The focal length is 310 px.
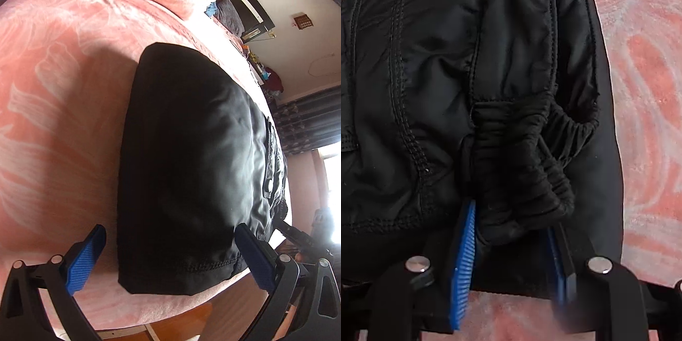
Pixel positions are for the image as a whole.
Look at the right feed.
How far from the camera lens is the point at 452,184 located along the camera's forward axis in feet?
0.45

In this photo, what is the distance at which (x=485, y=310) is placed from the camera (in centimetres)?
16.0

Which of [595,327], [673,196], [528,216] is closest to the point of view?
[595,327]

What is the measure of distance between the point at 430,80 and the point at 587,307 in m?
0.12

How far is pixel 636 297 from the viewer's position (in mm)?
67

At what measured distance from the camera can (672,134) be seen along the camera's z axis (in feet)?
0.47

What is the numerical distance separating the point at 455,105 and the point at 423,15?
0.06 m

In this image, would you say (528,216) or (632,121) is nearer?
(528,216)

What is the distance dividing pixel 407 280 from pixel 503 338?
9.9 cm

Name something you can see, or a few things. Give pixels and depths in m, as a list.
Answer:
- gathered elastic waistband (533,151): 0.115 m

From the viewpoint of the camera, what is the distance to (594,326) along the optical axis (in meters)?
0.07

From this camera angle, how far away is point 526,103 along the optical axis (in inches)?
5.01

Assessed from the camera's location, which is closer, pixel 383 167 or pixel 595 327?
pixel 595 327

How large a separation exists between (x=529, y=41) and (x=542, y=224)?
0.269 feet

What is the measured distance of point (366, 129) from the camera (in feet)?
0.49

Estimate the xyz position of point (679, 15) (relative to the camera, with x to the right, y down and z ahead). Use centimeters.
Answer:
(10.6, -9.3, 15.1)

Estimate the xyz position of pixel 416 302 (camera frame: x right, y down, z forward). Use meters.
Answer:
(-0.024, 0.034, 0.070)

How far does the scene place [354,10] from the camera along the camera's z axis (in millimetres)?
173
